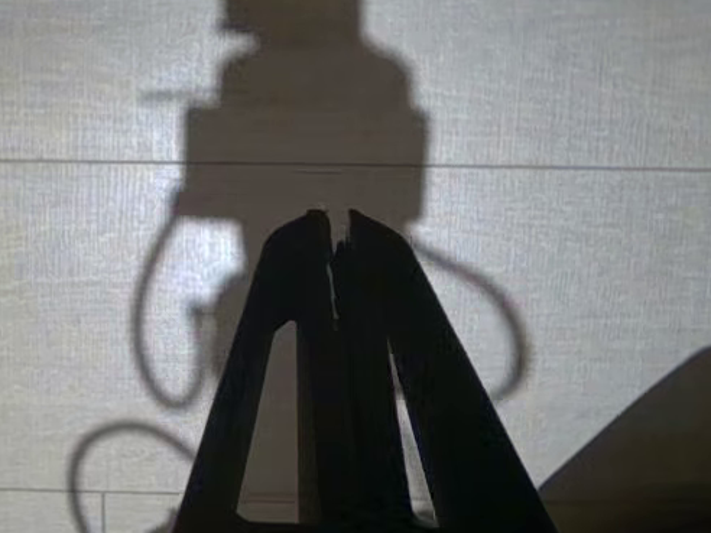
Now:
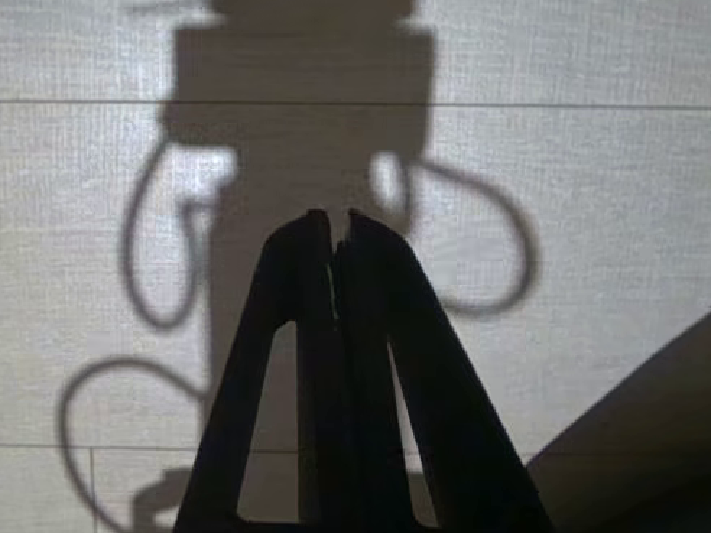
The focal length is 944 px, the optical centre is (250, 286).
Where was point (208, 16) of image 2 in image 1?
[218, 97]
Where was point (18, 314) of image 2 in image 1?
[35, 361]
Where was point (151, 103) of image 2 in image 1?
[164, 163]
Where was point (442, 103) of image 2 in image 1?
[436, 164]
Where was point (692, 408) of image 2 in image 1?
[680, 454]
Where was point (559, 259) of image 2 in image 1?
[549, 311]
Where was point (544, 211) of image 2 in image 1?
[532, 265]
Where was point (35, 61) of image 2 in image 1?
[58, 124]
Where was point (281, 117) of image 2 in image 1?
[285, 177]
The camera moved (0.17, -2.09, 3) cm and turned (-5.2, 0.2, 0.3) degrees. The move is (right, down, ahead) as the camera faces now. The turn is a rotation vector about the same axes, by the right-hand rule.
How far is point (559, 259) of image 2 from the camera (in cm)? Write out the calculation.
Same point in image 1: (549, 311)
Lens distortion: small
With the camera's turn undone = (549, 311) rotated by (5.2, -0.2, -0.3) degrees = (546, 224)
Shift in y = 224 - 259 = -35 px
Pixels from centre = 224 - 286 = -62 px
Depth = (focal length * move down - pixels from centre * move ahead) / shift = (944 * (-2.09) - (-62) * 3) / (-35) = (-1972.96 - (-186)) / (-35) = -1786.96 / (-35) = 51.1 cm
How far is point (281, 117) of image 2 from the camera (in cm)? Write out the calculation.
Same point in image 1: (285, 177)
Lens distortion: small
With the camera's turn undone = (285, 177) rotated by (5.2, -0.2, -0.3) degrees = (281, 89)
Shift in y = 89 - 117 = -28 px
Pixels from centre = 89 - 286 = -197 px
Depth = (focal length * move down - pixels from centre * move ahead) / shift = (944 * (-2.09) - (-197) * 3) / (-28) = (-1972.96 - (-591)) / (-28) = -1381.96 / (-28) = 49.4 cm
